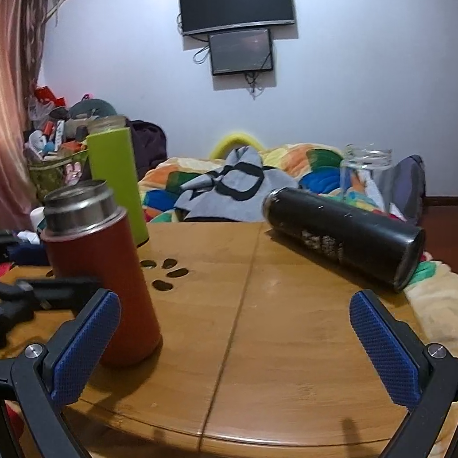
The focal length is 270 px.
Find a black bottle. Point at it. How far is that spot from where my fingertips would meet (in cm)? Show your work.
Where the fingertips would meet: pixel (234, 291), depth ~ 12.9 cm
Black bottle: pixel (343, 239), depth ~ 25.1 cm
Forward = object depth - fingertip depth = 25.1 - 12.9 = 12.2 cm
Right of the fingertips ~ 10.7 cm
Down from the fingertips ~ -1.4 cm
Straight-line distance = sqrt(forward**2 + right**2 + down**2) = sqrt(12.2**2 + 10.7**2 + (-1.4)**2) = 16.3 cm
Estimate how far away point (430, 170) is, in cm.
163.2
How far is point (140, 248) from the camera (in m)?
0.364
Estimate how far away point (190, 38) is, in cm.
155.8
